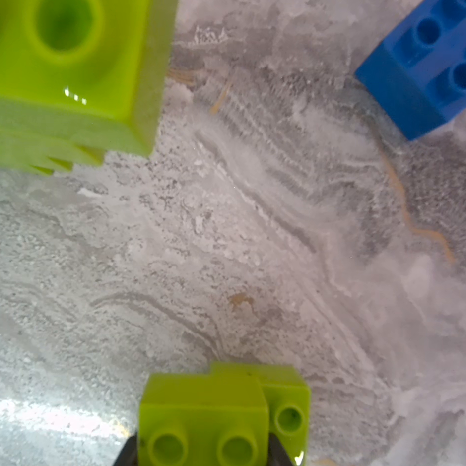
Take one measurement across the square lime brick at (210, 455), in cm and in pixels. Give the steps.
True size ≈ 3.2 cm
Edges: (138, 453), (267, 457)
Size in pixels = √((267 - 138)² + (457 - 453)²) = 129 px
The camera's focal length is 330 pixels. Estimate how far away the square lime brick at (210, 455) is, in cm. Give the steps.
Depth = focal length · true size / size in pixels = 330 · 3.2 / 129 = 8.2 cm
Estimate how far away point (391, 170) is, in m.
0.123
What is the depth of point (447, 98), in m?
0.102
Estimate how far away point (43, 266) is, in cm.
12.5
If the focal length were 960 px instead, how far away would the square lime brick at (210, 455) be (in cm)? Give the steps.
Depth = focal length · true size / size in pixels = 960 · 3.2 / 129 = 23.8 cm
